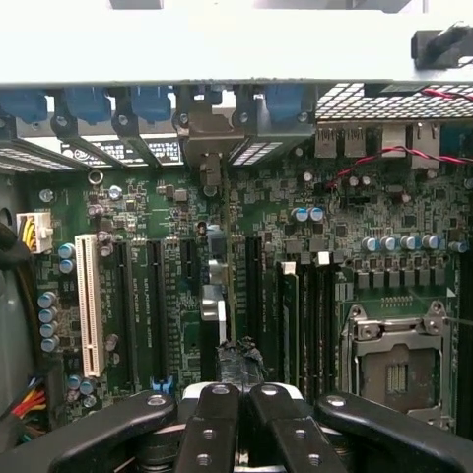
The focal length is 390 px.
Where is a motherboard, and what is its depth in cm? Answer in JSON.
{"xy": [314, 266], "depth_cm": 24.3}
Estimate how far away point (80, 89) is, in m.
0.114
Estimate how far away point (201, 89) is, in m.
0.128
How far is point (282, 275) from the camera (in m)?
0.239
